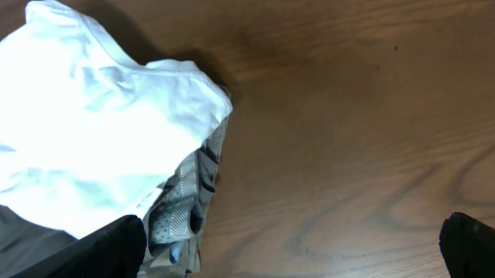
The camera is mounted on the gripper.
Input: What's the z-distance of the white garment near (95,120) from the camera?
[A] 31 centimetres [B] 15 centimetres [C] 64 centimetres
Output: A
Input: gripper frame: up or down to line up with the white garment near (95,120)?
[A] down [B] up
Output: A
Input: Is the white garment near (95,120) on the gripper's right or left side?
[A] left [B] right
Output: A
